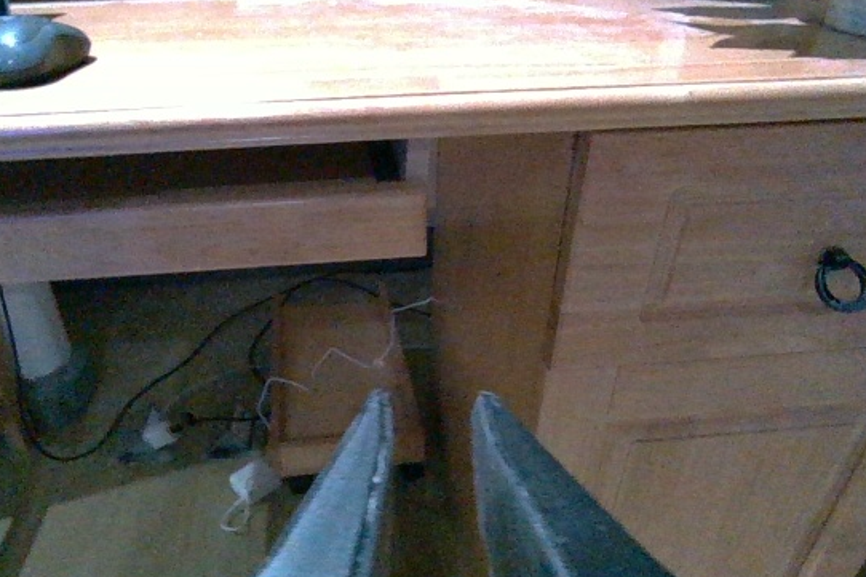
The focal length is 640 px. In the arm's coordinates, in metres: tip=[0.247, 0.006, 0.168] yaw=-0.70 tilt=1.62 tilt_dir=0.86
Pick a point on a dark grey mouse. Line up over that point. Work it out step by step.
Dark grey mouse: pixel (13, 50)
Where the gripper would land: (424, 554)
Offset right in the image ≈ -0.229 m
Offset up in the image ≈ 0.331 m
Image right, in the arm's axes = (cos(yaw), sin(yaw)) = (cos(-0.70), sin(-0.70)) = (0.765, -0.644)
Image up, in the arm's axes = (-sin(yaw), cos(yaw)) = (0.644, 0.765)
Move = offset right * image right + offset up * image up = -0.229 * (0.765, -0.644) + 0.331 * (0.644, 0.765) = (0.038, 0.401) m
Goal = tip + move = (0.247, 0.006) + (0.038, 0.401) = (0.285, 0.407) m
Distance to move = sqrt(0.038^2 + 0.401^2) = 0.403 m
Lined up to begin with (within 0.02 m)? 0.403 >= 0.02, so no
